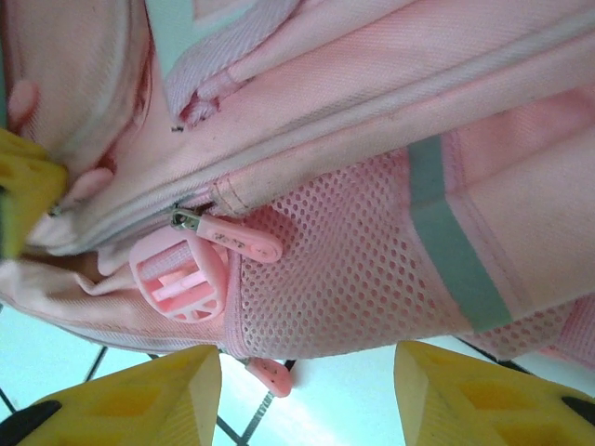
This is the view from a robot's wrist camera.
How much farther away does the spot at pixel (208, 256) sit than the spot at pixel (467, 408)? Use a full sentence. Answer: The additional distance from the camera to the spot at pixel (208, 256), beyond the spot at pixel (467, 408), is 71mm.
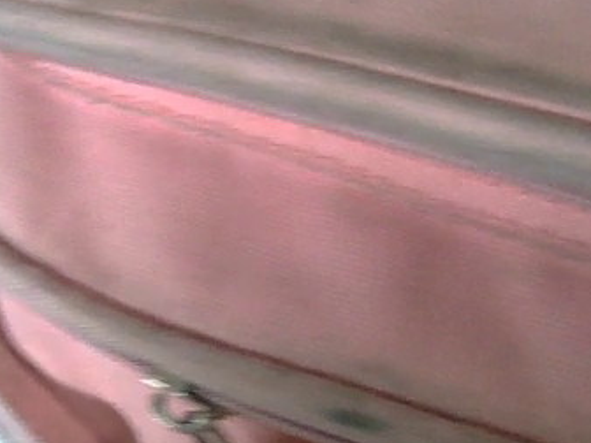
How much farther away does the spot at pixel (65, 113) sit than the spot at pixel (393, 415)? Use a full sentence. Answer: The additional distance from the camera to the spot at pixel (65, 113), beyond the spot at pixel (393, 415), is 23mm.
